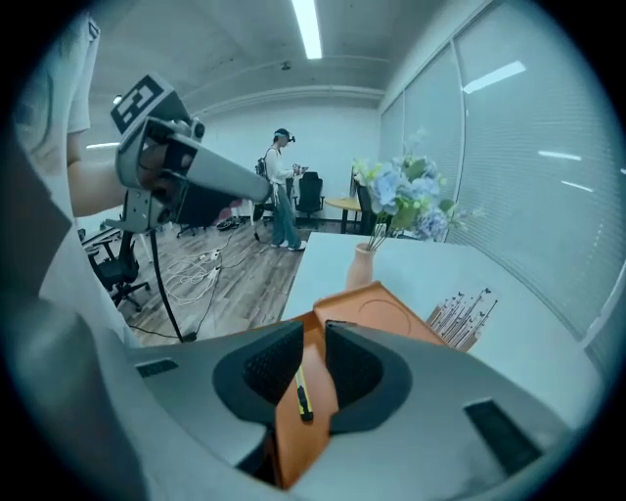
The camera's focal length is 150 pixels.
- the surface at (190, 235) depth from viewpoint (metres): 3.00
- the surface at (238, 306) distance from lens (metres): 1.30
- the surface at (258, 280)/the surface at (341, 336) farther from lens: surface at (258, 280)
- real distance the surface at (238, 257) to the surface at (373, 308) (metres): 2.29
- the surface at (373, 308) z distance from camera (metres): 0.22
